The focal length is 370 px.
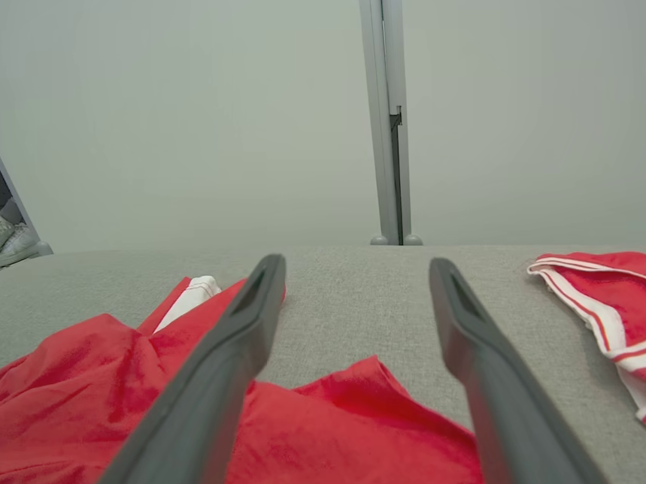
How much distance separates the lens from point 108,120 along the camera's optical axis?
0.850 metres

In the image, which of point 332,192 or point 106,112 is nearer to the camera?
point 332,192

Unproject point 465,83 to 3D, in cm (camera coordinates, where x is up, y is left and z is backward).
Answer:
(27.0, -24.1, -60.2)

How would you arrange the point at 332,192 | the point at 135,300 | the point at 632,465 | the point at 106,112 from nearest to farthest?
the point at 632,465 → the point at 135,300 → the point at 332,192 → the point at 106,112

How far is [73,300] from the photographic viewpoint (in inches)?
17.80

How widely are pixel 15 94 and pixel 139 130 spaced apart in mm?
333

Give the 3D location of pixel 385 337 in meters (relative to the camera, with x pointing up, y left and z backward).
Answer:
(-0.077, -0.051, -0.297)

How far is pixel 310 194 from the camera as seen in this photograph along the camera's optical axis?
78.0 centimetres

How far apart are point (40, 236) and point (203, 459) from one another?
1.294 m

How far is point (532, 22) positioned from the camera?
1.751ft

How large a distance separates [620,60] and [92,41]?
3.181 feet

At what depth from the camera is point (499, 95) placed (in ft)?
1.945

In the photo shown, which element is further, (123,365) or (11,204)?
(11,204)

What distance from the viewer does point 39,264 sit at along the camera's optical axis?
607 mm

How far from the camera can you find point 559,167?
0.609 meters

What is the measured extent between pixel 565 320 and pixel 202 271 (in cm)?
39.8

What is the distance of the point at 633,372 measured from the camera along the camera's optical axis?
19.8cm

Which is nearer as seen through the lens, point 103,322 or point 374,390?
point 374,390

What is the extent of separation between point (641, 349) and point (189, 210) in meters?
0.868

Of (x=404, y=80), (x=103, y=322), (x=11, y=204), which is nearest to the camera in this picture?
(x=103, y=322)

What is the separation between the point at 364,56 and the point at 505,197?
0.362m

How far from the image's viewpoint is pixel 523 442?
5.5cm

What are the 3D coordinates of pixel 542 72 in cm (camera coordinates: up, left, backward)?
(27.6, -35.3, -55.7)
